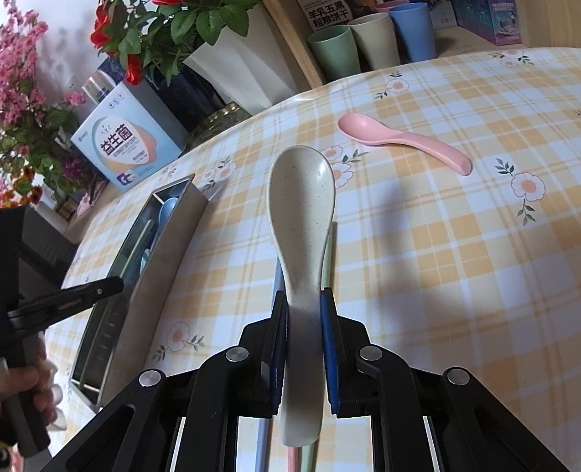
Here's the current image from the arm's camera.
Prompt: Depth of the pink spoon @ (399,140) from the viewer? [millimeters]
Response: 226 mm

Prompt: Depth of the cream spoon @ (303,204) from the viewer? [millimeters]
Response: 143 mm

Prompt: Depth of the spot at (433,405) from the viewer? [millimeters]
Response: 59 mm

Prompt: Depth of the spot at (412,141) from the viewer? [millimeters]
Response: 213 mm

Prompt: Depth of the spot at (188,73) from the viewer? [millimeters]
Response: 575 mm

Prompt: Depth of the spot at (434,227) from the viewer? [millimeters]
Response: 179 mm

